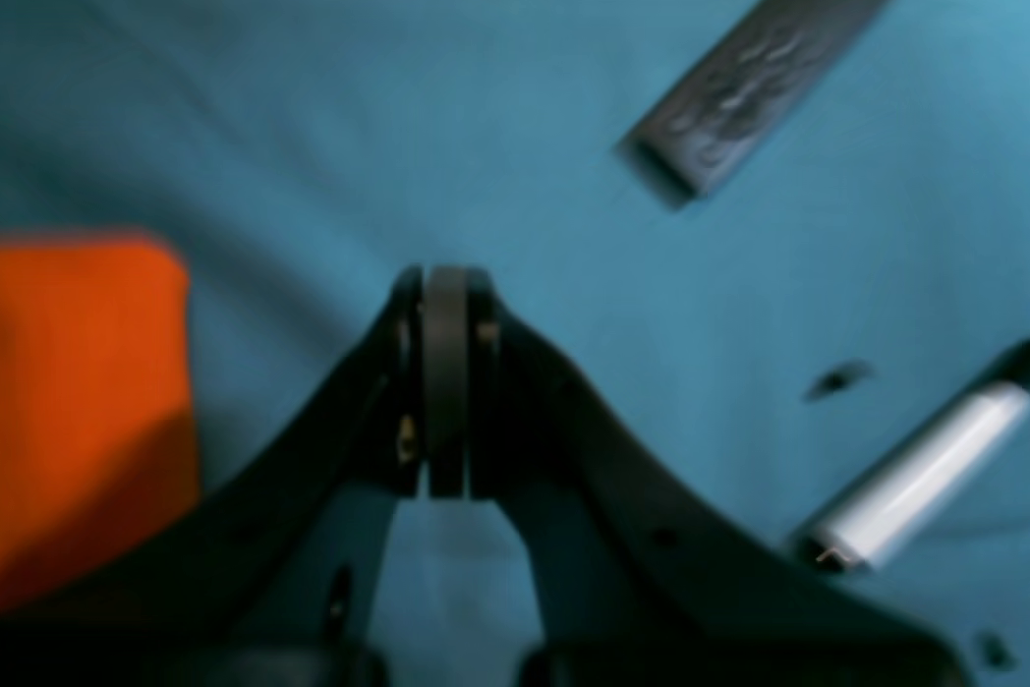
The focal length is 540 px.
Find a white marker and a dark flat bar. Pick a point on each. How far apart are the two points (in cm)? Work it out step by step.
White marker: pixel (918, 471), depth ≈ 21.0 cm
Dark flat bar: pixel (751, 78), depth ≈ 22.1 cm
Difference in the image plane ≈ 17.1 cm
Depth difference = 22.1 - 21.0 = 1.1 cm
Straight-line distance = sqrt(difference in the image plane^2 + depth difference^2) = sqrt(17.1^2 + 1.1^2) = 17.1 cm
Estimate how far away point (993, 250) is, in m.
0.237
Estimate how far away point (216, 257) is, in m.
0.196
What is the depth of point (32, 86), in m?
0.196
